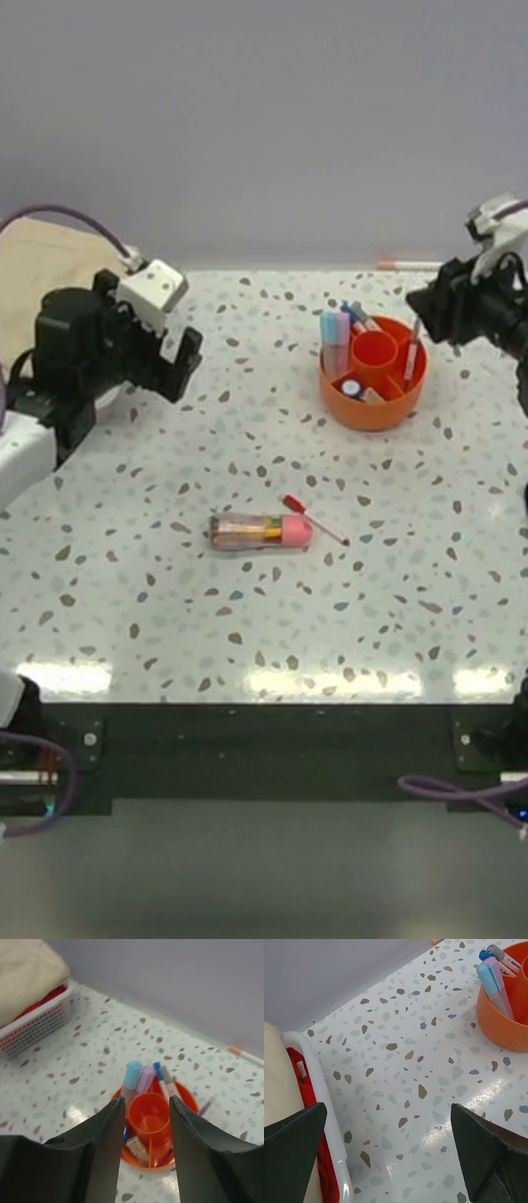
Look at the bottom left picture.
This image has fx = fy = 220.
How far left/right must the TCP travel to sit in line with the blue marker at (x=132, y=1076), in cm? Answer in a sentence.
To be in line with the blue marker at (x=132, y=1076), the fingertips should slide 2.4 cm left.
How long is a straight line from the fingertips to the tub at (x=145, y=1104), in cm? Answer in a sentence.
Distance from the claw tips to the tub at (x=145, y=1104) is estimated at 18.6 cm.
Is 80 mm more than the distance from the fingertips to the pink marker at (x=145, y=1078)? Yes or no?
no
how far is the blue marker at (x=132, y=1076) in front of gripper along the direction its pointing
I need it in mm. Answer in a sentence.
Along where the gripper points, the separation between its tips and the blue marker at (x=132, y=1076) is 135 mm.
